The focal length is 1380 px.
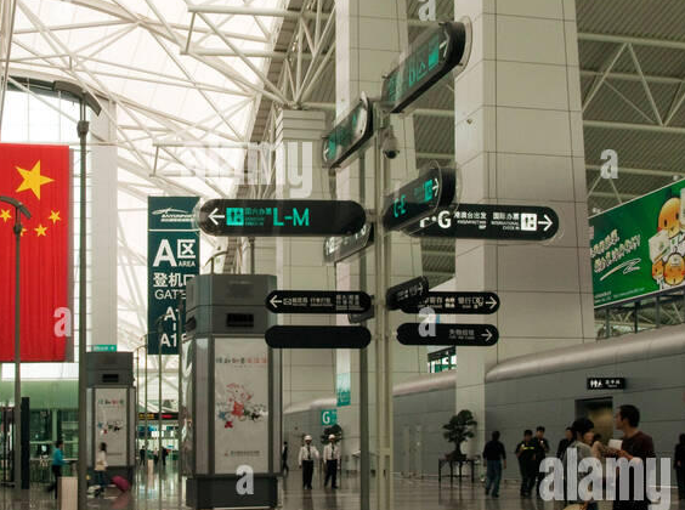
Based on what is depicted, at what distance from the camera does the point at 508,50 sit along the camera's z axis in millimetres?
31562

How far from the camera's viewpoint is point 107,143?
68.9 m

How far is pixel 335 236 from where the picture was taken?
15320 millimetres

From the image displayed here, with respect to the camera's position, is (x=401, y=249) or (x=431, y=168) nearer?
(x=431, y=168)

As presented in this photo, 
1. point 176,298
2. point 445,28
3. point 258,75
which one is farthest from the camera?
point 258,75

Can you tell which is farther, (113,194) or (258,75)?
(113,194)

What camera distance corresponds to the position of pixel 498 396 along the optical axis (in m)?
33.2

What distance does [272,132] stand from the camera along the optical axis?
62346 millimetres

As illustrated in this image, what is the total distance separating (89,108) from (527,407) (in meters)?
47.4

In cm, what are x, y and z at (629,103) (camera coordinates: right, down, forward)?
(1137, -602, 5561)

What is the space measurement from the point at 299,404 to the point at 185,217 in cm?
1667

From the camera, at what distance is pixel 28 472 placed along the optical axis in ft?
140

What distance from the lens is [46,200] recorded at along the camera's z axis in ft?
200

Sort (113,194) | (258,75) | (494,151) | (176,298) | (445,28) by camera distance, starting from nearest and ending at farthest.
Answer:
(445,28), (494,151), (176,298), (258,75), (113,194)

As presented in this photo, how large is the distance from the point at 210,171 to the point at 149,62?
7.70m

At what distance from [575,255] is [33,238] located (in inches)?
1349

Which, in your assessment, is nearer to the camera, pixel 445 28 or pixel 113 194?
pixel 445 28

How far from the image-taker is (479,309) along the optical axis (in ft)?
54.3

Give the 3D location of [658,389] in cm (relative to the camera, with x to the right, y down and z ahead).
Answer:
(659, 280, 2947)

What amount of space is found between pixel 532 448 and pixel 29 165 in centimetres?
3859

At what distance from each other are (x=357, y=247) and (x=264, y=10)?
38.8m

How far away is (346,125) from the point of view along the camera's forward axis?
15080 millimetres

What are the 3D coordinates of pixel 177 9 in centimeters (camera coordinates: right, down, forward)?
(-716, -1071, 5956)
